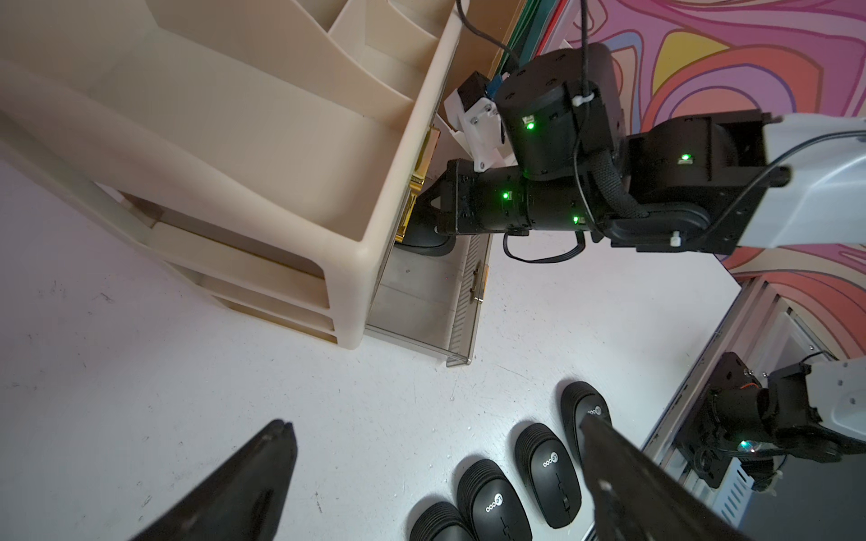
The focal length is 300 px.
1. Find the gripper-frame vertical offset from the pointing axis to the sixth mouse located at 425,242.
0.054 metres down.
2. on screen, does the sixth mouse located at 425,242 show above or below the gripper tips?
Above.
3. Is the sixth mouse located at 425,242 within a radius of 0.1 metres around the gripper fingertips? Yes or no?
No.
